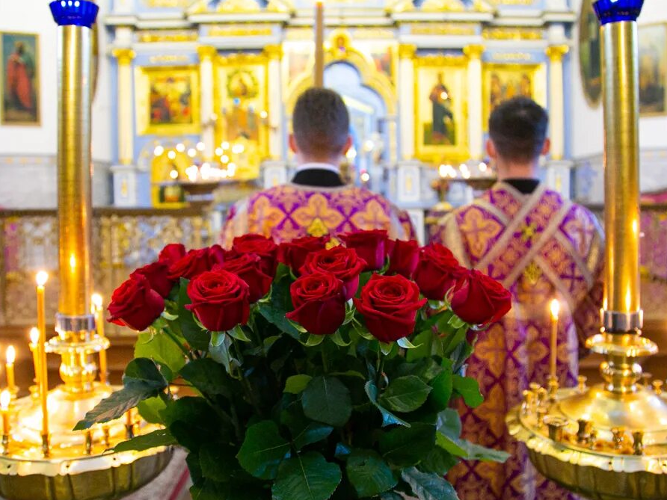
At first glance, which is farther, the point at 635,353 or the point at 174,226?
the point at 174,226

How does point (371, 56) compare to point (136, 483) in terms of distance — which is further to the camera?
point (371, 56)

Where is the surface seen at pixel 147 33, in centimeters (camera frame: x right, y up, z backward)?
(-353, 412, -1287)

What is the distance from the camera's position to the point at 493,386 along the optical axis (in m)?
2.40

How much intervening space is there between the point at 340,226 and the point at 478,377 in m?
0.70

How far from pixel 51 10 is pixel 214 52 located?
11911 mm

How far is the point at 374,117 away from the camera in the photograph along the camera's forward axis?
13.4 meters

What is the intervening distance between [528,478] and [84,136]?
1841 mm

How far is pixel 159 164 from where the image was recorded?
1278 centimetres

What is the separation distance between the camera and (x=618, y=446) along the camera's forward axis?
1.16 metres

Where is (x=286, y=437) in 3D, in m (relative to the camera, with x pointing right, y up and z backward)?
(-0.06, -0.23, -0.85)

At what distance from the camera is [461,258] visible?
236 centimetres

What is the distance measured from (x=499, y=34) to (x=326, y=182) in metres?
11.7

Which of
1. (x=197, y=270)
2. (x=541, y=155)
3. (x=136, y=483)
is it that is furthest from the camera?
(x=541, y=155)

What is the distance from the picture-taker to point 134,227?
19.4ft

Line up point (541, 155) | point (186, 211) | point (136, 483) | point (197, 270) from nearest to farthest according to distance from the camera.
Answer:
point (197, 270) → point (136, 483) → point (541, 155) → point (186, 211)

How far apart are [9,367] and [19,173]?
10.4m

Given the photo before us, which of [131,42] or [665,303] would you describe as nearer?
[665,303]

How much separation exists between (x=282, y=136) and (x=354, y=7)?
2789 mm

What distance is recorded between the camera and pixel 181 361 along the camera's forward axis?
3.04 ft

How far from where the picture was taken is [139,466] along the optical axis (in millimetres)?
1155

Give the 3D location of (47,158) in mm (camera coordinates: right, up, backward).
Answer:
(-4632, 1489, -10959)

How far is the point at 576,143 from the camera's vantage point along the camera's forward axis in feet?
42.5
